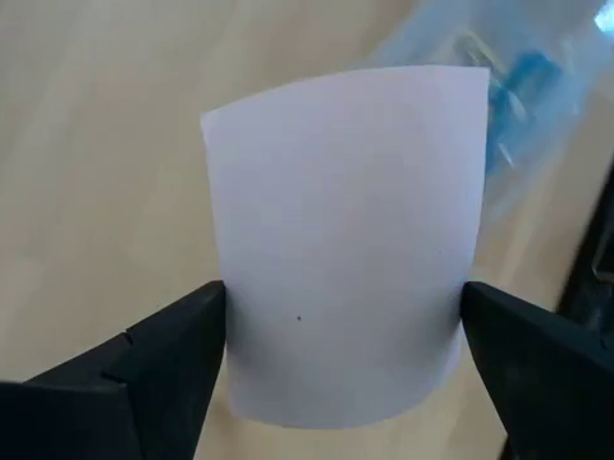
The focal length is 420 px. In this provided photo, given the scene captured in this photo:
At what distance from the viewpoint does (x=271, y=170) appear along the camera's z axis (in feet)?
0.299

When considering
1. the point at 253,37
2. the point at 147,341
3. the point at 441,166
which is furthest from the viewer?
the point at 253,37

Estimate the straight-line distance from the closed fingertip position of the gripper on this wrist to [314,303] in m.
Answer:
0.020

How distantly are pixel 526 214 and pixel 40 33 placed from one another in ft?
1.270

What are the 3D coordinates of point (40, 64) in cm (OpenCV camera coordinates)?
(-18.2, -11.3, 28.1)

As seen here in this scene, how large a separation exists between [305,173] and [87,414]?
0.191 feet

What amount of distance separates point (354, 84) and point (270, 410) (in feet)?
0.251

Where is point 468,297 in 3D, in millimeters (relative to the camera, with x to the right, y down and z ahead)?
(39, 16, 100)

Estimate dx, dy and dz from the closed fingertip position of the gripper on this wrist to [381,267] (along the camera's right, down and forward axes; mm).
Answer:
(7, -12, -19)

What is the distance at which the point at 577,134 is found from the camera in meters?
0.348

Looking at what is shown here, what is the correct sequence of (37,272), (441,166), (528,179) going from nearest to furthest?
(441,166), (37,272), (528,179)

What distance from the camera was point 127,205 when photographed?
287 millimetres

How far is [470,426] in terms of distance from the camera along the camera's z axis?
326 millimetres

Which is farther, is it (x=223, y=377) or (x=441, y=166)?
(x=223, y=377)

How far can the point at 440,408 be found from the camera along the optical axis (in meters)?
0.322

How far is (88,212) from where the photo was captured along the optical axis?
283 mm

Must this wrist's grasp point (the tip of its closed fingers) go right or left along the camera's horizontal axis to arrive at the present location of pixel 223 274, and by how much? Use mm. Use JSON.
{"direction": "left", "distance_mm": 31}

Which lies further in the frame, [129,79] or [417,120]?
[129,79]

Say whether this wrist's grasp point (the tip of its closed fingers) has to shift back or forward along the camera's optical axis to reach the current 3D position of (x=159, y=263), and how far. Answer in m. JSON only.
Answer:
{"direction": "forward", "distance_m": 0.180}

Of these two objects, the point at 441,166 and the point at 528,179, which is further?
the point at 528,179

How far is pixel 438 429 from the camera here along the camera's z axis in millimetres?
321

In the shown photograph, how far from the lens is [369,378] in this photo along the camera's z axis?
9.4 cm

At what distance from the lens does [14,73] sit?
0.278m

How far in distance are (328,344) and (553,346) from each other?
4.4 cm

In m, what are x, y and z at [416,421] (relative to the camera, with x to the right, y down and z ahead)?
(0.085, 0.148, 0.318)

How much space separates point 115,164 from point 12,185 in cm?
6.8

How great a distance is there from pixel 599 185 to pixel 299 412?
1.206 feet
